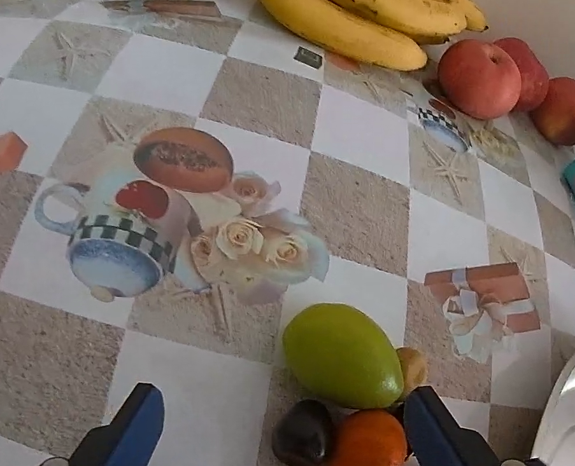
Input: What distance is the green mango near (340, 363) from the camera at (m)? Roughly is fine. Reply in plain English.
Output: The distance between the lens and the green mango near (340, 363) is 0.14 meters.
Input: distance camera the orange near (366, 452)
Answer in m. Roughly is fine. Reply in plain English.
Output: Judging by eye, the orange near (366, 452) is 0.13 meters from the camera.
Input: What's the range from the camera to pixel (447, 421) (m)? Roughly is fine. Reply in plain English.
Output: Relative to the camera, pixel (447, 421) sits at a depth of 0.09 meters.
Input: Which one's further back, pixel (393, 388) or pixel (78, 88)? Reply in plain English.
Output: From the camera's viewpoint, the farther of pixel (393, 388) and pixel (78, 88) is pixel (78, 88).
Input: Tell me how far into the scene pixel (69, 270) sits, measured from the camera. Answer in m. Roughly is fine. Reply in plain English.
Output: In this image, the depth of pixel (69, 270) is roughly 0.15 meters.
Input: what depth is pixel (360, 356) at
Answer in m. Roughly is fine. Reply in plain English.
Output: Pixel (360, 356) lies at roughly 0.14 meters from the camera.
